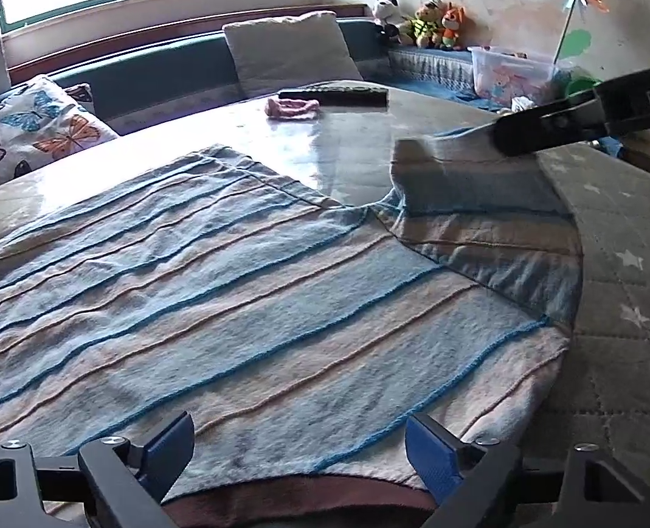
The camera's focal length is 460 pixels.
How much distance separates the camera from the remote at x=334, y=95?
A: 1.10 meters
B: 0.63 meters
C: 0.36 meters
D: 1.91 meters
B
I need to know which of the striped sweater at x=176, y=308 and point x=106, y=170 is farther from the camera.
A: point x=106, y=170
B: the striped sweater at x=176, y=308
A
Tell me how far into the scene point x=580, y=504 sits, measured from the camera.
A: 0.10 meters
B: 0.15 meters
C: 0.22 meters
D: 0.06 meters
D
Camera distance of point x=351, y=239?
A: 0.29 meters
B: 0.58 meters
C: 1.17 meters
A
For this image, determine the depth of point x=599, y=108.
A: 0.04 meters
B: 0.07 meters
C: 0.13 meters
C
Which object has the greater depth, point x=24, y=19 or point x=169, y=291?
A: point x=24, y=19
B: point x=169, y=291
A
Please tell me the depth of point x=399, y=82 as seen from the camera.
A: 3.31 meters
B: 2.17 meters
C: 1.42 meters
B
